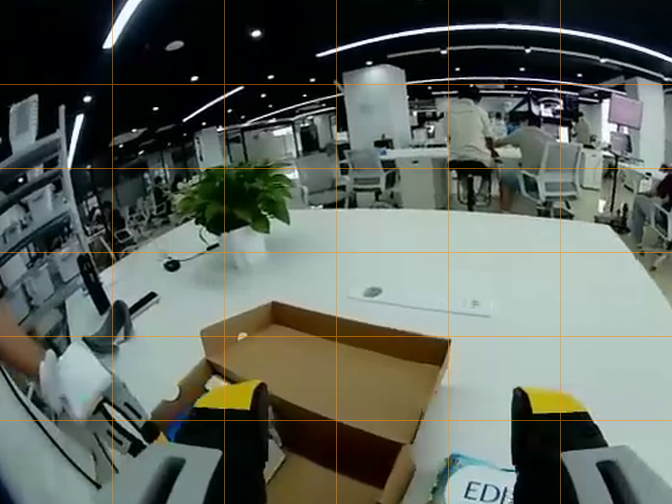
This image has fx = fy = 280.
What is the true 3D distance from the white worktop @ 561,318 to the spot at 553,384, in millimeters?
161
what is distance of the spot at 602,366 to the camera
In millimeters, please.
256
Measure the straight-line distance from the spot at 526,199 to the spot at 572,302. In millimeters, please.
2372
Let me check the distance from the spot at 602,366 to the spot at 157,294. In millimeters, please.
1082
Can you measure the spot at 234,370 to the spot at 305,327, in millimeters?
144
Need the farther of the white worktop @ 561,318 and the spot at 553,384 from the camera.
white worktop @ 561,318
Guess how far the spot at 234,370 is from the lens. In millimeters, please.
319
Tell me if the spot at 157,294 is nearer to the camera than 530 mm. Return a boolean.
false
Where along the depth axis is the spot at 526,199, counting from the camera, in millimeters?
2253
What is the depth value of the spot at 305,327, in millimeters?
435
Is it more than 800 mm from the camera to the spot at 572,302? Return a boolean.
false
